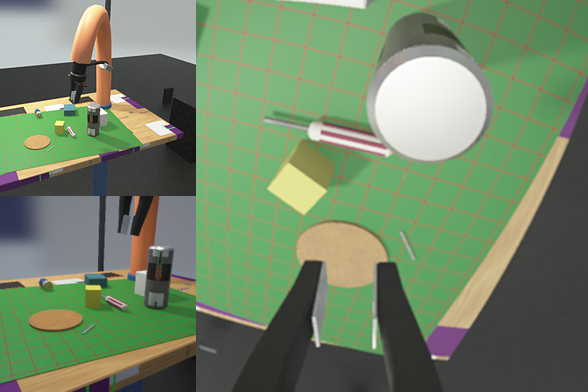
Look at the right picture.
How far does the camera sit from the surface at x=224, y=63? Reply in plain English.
The depth is 25.8 centimeters.
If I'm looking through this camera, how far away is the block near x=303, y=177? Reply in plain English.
It's 27.2 centimeters away.
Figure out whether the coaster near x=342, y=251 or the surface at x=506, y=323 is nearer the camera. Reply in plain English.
The coaster near x=342, y=251, by the look of it.
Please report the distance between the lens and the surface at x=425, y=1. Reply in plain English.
Roughly 22.8 centimeters.
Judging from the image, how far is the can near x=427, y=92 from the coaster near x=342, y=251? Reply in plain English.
Around 26.1 centimeters, point to point.
